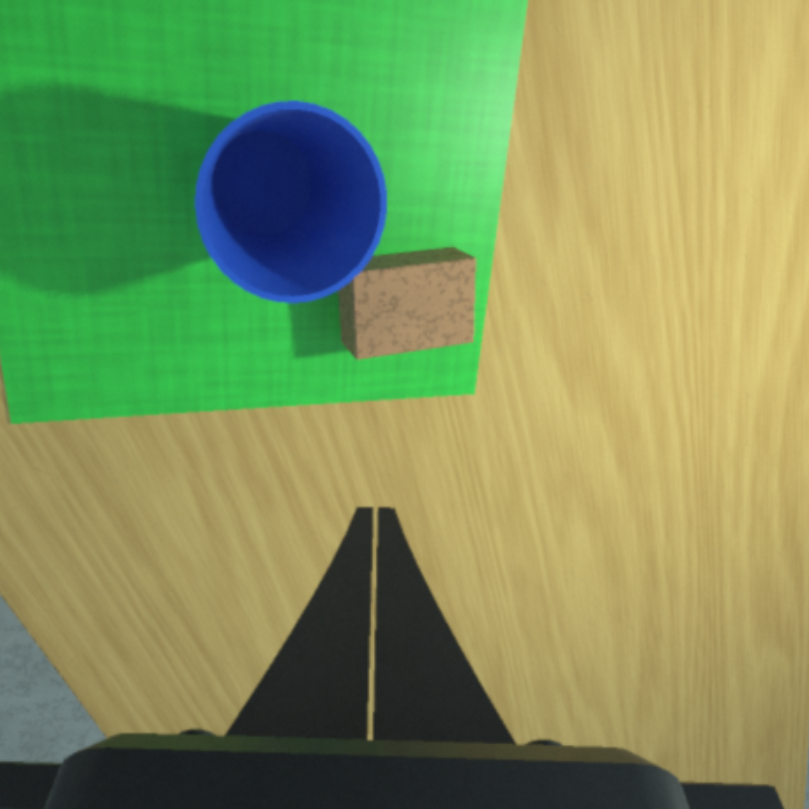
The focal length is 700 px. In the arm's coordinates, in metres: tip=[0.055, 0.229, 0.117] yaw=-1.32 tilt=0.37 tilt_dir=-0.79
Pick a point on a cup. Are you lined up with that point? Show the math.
Cup: pixel (290, 202)
Going straight down, the gripper lands at: (229, 264)
Offset right in the image ≈ 0.043 m
Offset up in the image ≈ 0.015 m
Image right, in the arm's axes = (cos(yaw), sin(yaw)) = (cos(-1.32), sin(-1.32)) = (0.248, -0.969)
Image up, in the arm's axes = (-sin(yaw), cos(yaw)) = (0.969, 0.248)
Move = offset right · image right + offset up · image up = 0.043 · (0.248, -0.969) + 0.015 · (0.969, 0.248) = (0.025, -0.038) m
Goal = tip + move = (0.055, 0.229) + (0.025, -0.038) = (0.080, 0.191) m
Length of the move = √(0.025² + (-0.038)²) = 0.045 m
Lined up (within 0.02 m)? 0.045 ≥ 0.02, so no
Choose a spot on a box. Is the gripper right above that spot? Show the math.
Box: pixel (408, 302)
Going straight down, the gripper lands at: (229, 264)
Offset right in the image ≈ 0.101 m
Offset up in the image ≈ -0.036 m
Image right, in the arm's axes = (cos(yaw), sin(yaw)) = (cos(-1.32), sin(-1.32)) = (0.248, -0.969)
Image up, in the arm's axes = (-sin(yaw), cos(yaw)) = (0.969, 0.248)
Move = offset right · image right + offset up · image up = 0.101 · (0.248, -0.969) + (-0.036) · (0.969, 0.248) = (-0.010, -0.107) m
Goal = tip + move = (0.055, 0.229) + (-0.010, -0.107) = (0.045, 0.122) m
Length of the move = √((-0.010)² + (-0.107)²) = 0.107 m
Lined up (within 0.02 m)? 0.107 ≥ 0.02, so no
